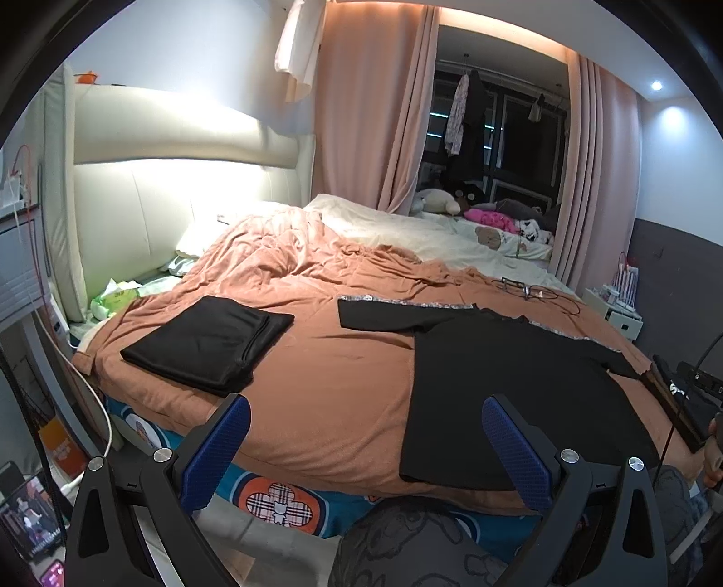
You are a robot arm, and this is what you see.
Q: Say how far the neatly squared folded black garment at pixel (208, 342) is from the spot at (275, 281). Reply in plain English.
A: From the neatly squared folded black garment at pixel (208, 342) to the spot at (275, 281) it is 401 mm.
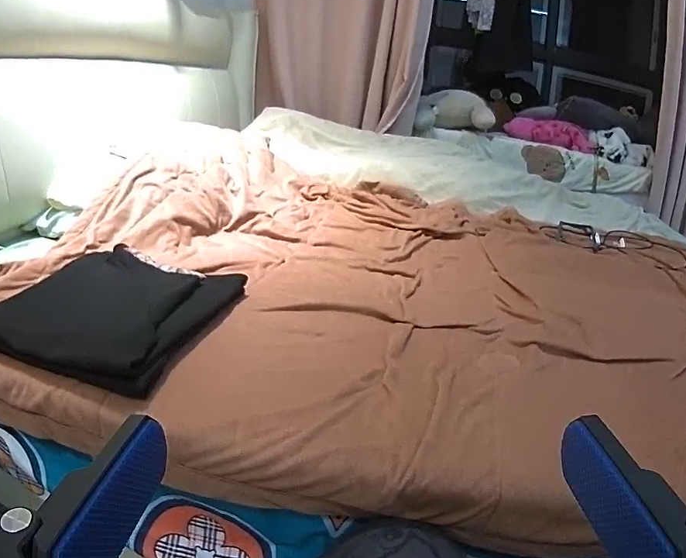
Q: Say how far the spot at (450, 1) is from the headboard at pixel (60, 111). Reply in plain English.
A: From the spot at (450, 1) to the headboard at pixel (60, 111) it is 2086 mm.
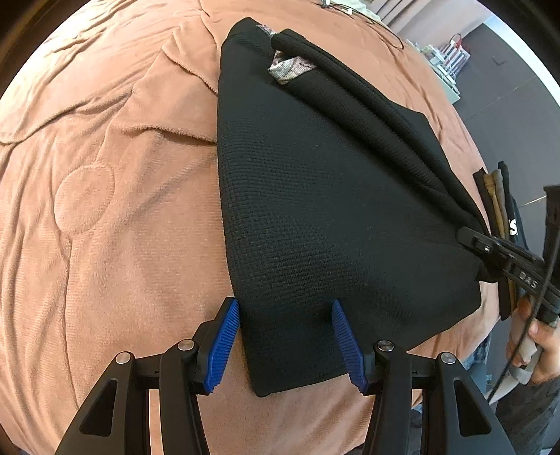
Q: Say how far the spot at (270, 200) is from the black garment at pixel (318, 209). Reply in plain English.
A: From the spot at (270, 200) to the black garment at pixel (318, 209) it is 30 mm.
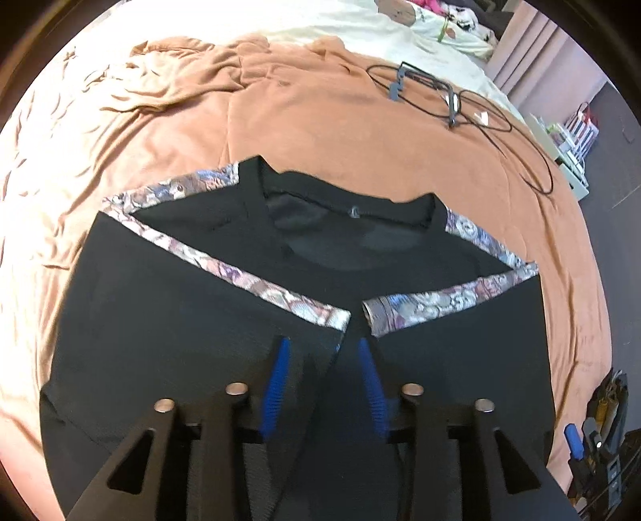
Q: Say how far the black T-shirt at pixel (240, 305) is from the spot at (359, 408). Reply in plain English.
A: From the black T-shirt at pixel (240, 305) to the spot at (359, 408) it is 111 mm.
